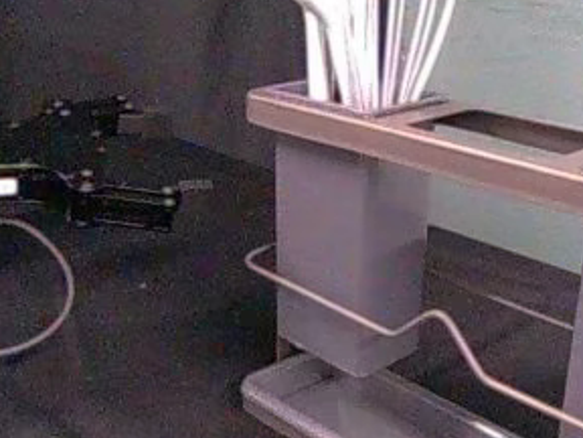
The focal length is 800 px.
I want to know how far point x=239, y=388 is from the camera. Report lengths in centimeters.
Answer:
about 42.0 cm
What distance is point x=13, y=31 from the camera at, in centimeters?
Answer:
about 80.3 cm
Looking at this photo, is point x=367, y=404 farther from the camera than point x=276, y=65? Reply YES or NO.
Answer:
NO
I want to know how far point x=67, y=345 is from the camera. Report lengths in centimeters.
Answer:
about 45.9 cm
